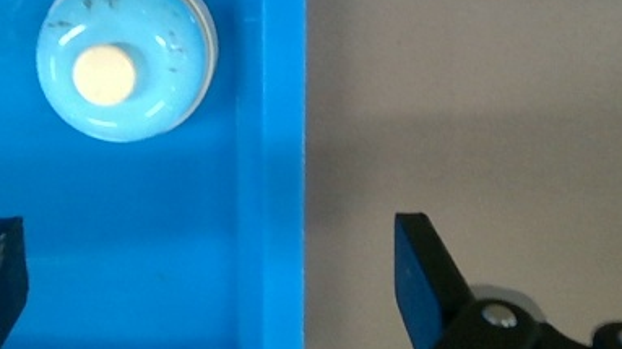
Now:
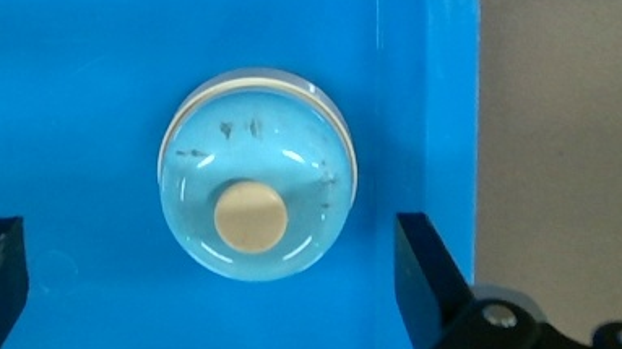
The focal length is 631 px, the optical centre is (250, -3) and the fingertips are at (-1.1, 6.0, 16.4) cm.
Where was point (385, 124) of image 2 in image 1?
[237, 10]
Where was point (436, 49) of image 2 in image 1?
out of view
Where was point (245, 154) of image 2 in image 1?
[103, 24]
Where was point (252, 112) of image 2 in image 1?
out of view
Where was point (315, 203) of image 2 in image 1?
[163, 67]
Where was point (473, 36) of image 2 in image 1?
out of view
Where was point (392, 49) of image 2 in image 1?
out of view
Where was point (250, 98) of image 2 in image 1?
out of view
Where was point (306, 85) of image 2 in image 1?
out of view
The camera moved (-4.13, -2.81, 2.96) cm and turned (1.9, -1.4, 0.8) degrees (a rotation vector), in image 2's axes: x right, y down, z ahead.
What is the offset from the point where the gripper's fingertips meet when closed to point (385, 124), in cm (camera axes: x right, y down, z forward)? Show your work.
Same point in image 1: (237, 10)
Lens distortion: small
With the camera's turn undone = (237, 10) rotated by (-1.9, 1.4, -0.8) degrees = (253, 31)
Disparity in x = 253 - 385 = -132 px
Pixels from centre = 253 - 250 = 3 px
Depth = (focal length * move right - pixels from centre * move ahead) / disparity = (631 * (-4.13) - 3 * 2.96) / (-132) = (-2606.03 - 8.88) / (-132) = -2614.91 / (-132) = 19.8 cm
Right of the camera = (x - centre x) * depth / focal length = (385 - 250) * 19.8 / 631 = 4.2 cm
Down from the camera = (y - centre y) * depth / focal length = (124 - (-3)) * 19.8 / 631 = 4.0 cm
From the fingertips = (right, down, depth) - fingertips = (4.2, 4.0, 19.8) - (-1.1, 6.0, 16.4) = (5.3, -2.0, 3.4) cm
Between the fingers? no
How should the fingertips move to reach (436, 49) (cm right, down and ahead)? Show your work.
Same point in image 1: out of view, so can't triangulate
Depth: about 17.6 cm
Right of the camera = (x - centre x) * depth / focal length = (436 - 250) * 17.6 / 631 = 5.2 cm
Down from the camera = (y - centre y) * depth / focal length = (49 - (-3)) * 17.6 / 631 = 1.5 cm
From the fingertips = (right, down, depth) - fingertips = (5.2, 1.5, 17.6) - (-1.1, 6.0, 16.4) = (6.3, -4.5, 1.2) cm
Between the fingers? no
